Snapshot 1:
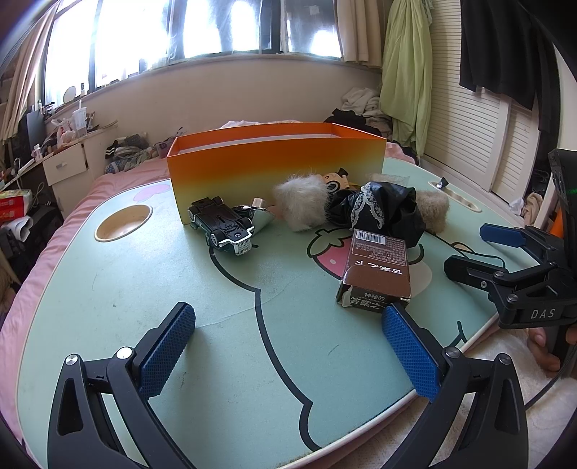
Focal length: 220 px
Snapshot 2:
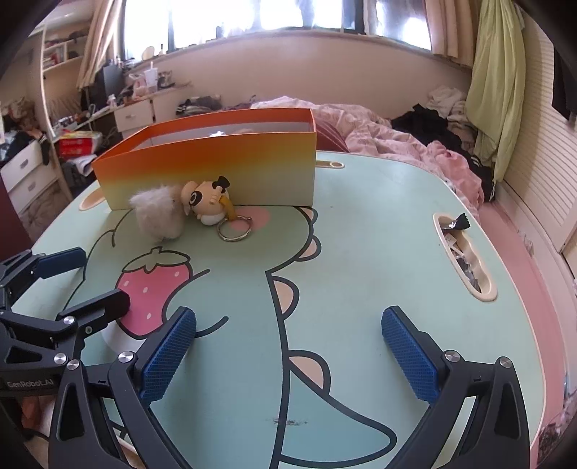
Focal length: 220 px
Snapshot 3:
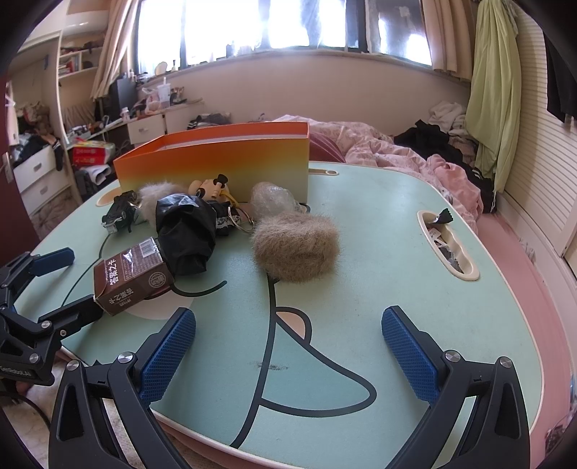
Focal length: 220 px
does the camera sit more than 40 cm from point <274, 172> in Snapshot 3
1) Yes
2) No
2
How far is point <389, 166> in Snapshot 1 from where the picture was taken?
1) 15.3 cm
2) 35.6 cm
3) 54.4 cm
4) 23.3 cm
2
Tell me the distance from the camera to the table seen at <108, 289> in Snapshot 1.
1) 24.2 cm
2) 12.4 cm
2
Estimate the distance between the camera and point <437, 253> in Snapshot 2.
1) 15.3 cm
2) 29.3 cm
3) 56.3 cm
1
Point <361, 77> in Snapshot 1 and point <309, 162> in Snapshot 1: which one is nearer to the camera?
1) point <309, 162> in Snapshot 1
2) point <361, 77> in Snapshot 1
1
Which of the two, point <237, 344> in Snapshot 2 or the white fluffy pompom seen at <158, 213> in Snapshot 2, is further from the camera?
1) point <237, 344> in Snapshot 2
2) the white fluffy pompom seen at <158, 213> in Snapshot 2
2
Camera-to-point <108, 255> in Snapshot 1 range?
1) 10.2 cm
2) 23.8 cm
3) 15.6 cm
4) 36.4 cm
3
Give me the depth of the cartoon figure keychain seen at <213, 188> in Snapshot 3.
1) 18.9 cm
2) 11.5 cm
1
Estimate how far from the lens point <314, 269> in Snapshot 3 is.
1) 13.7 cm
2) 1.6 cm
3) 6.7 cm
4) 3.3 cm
1
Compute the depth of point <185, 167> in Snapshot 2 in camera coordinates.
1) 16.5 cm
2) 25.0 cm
1
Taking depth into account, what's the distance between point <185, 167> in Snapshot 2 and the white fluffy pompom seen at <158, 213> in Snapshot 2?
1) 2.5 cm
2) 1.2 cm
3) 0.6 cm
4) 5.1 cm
4
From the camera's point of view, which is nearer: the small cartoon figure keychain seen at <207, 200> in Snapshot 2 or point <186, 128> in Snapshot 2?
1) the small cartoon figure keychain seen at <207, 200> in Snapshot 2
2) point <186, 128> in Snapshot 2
1
